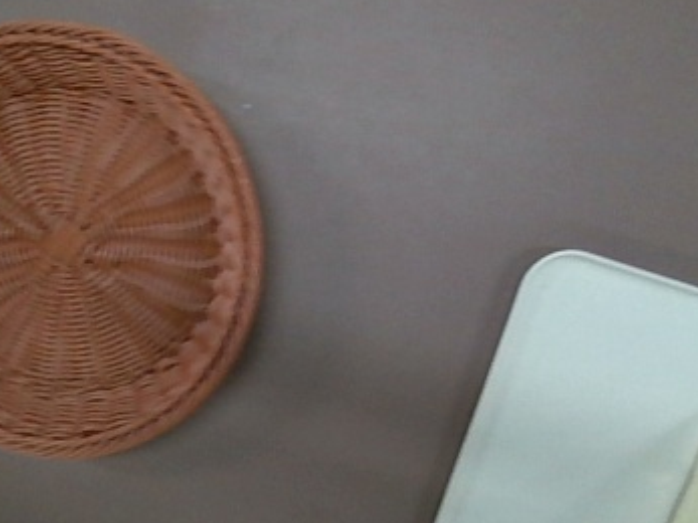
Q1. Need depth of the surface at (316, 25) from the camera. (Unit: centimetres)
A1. Approx. 55.1 centimetres

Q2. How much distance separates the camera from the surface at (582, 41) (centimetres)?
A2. Approx. 54.7 centimetres

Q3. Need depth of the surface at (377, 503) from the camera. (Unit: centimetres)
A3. Approx. 57.5 centimetres

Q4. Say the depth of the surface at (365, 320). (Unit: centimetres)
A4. Approx. 56.5 centimetres

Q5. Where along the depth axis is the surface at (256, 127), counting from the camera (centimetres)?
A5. Approx. 55.7 centimetres

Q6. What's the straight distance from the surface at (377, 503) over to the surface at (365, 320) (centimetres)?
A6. Approx. 13.9 centimetres

